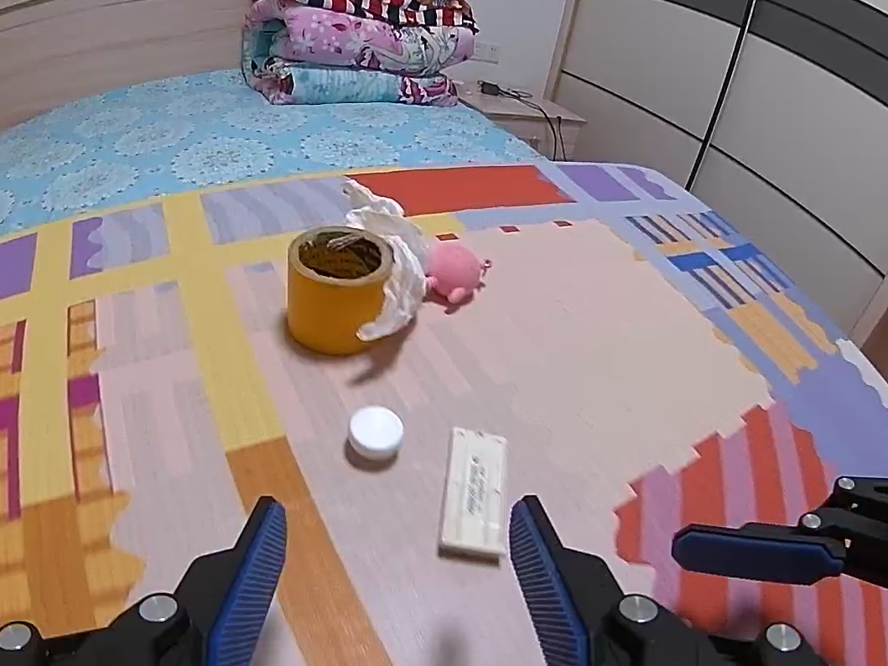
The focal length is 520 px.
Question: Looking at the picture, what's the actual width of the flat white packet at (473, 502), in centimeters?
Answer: 2.4 centimeters

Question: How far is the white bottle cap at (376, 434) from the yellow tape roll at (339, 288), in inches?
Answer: 2.4 inches

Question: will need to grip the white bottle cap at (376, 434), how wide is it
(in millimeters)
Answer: 20 millimeters

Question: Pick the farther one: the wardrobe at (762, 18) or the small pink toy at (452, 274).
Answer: the wardrobe

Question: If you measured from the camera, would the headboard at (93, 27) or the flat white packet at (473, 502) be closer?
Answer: the flat white packet

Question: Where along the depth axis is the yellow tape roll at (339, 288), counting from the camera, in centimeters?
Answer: 20.5 centimeters

